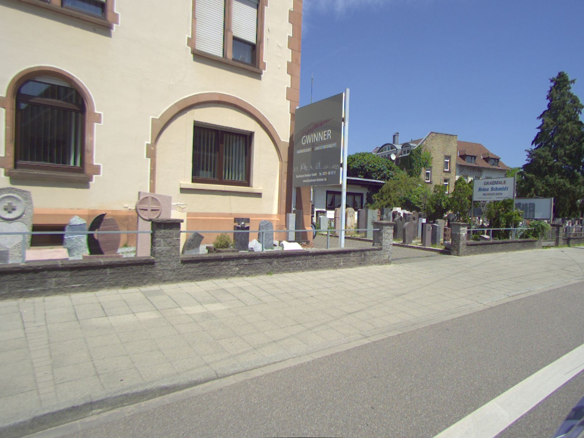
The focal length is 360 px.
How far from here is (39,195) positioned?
7.57m

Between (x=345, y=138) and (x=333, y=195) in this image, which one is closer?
(x=345, y=138)

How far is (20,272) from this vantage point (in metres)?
4.98

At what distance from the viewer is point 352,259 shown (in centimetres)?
856

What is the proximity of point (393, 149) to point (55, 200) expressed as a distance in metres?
50.2

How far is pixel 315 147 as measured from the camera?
973cm

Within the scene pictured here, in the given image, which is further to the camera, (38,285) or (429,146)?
(429,146)

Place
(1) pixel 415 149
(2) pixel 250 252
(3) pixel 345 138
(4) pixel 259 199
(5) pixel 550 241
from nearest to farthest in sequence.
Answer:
(2) pixel 250 252, (3) pixel 345 138, (4) pixel 259 199, (5) pixel 550 241, (1) pixel 415 149

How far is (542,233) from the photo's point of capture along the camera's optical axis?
14.6 metres

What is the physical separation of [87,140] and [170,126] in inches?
72.5

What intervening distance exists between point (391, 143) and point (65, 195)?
50.8 meters

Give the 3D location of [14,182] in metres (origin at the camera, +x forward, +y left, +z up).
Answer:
(7.33, 5.46, 0.69)

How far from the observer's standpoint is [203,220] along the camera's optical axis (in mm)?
9619

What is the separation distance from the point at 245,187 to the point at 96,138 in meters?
3.77

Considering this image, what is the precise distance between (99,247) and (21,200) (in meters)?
1.51

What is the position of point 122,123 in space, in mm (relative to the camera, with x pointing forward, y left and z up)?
(8405, 3871, 2088)

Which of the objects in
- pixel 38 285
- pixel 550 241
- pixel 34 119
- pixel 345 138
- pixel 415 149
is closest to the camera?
pixel 38 285

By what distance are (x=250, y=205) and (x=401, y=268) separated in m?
4.49

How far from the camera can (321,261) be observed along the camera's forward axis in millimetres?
8025

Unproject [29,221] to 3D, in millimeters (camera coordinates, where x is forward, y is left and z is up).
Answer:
(7413, 5227, -51)

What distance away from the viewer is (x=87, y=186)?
8.05 metres

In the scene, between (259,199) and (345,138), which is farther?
(259,199)

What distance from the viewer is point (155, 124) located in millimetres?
8804
